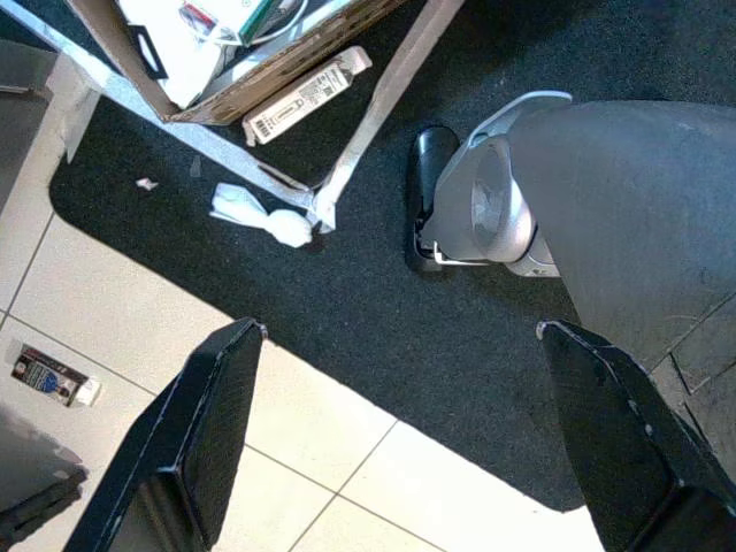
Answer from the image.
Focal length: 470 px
what's the real distance the crumpled white scrap at (266, 217) to pixel (121, 223)
(in m) Leave out the unit. -> 0.206
If I'm looking through this camera, how far away is the crumpled white scrap at (266, 217)? (in m) Leave out the unit. -> 0.615
What is the depth value of pixel (390, 76)? (in m) Leave out the unit. -> 0.573
Depth to pixel (77, 376), please. (in m) Leave out the unit. -> 0.704
I want to know how far pixel (77, 376) is from pixel (212, 158). (in m) Leave out the unit. -> 0.406
What depth does the camera see pixel (212, 158) at? (in m) Leave out the unit. -> 0.603
Depth to pixel (54, 324), please. (in m) Leave out the unit. -> 0.685
